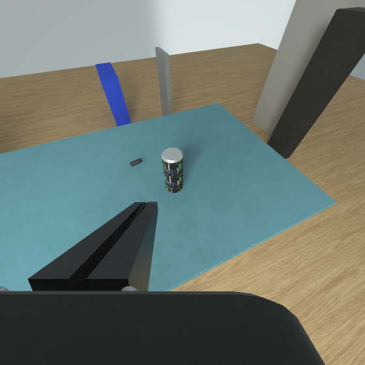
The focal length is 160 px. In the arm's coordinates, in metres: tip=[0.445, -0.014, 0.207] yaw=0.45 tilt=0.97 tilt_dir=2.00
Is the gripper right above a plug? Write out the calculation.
Plug: pixel (135, 162)
Spot straight below the gripper: (170, 269)
Error right in the image ≈ -0.131 m
Error up in the image ≈ 0.315 m
Image right, in the arm's axes = (cos(yaw), sin(yaw)) = (cos(0.45), sin(0.45)) = (0.900, 0.435)
Image up, in the arm's axes = (-sin(yaw), cos(yaw)) = (-0.435, 0.900)
Move = error right × image right + error up × image up = -0.131 × (0.900, 0.435) + 0.315 × (-0.435, 0.900) = (-0.255, 0.227) m
Target = tip + move = (0.445, -0.014) + (-0.255, 0.227) = (0.190, 0.213) m
Length of the move = √((-0.255)² + 0.227²) = 0.341 m
Lined up (within 0.02 m)? 0.341 ≥ 0.02, so no
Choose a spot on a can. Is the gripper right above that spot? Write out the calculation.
Can: pixel (173, 169)
Spot straight below the gripper: (170, 269)
Error right in the image ≈ 0.004 m
Error up in the image ≈ 0.198 m
Image right, in the arm's axes = (cos(yaw), sin(yaw)) = (cos(0.45), sin(0.45)) = (0.900, 0.435)
Image up, in the arm's axes = (-sin(yaw), cos(yaw)) = (-0.435, 0.900)
Move = error right × image right + error up × image up = 0.004 × (0.900, 0.435) + 0.198 × (-0.435, 0.900) = (-0.083, 0.180) m
Target = tip + move = (0.445, -0.014) + (-0.083, 0.180) = (0.362, 0.166) m
Length of the move = √((-0.083)² + 0.180²) = 0.198 m
Lined up (within 0.02 m)? 0.198 ≥ 0.02, so no
